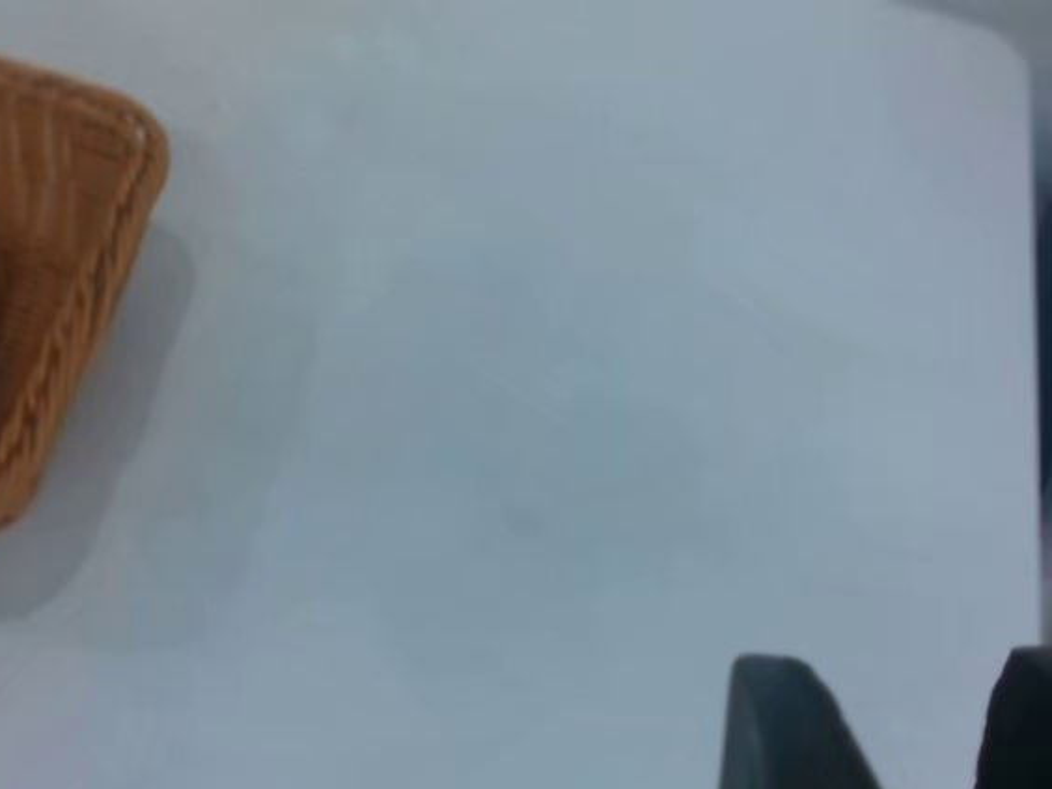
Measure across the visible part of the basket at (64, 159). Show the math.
Physical size ≈ 18.4 cm
Edges: (13, 64), (13, 521)
Apparent size = 521 − 64 = 457 px
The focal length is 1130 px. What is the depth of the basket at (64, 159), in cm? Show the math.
Depth = focal length × physical size ÷ apparent size = 1130 × 18.4 ÷ 457 = 45.5 cm
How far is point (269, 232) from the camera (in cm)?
55.0
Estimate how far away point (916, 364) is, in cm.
57.5
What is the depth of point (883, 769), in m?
0.486
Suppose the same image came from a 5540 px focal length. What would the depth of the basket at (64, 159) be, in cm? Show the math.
Depth = focal length × physical size ÷ apparent size = 5540 × 18.4 ÷ 457 = 223.1 cm
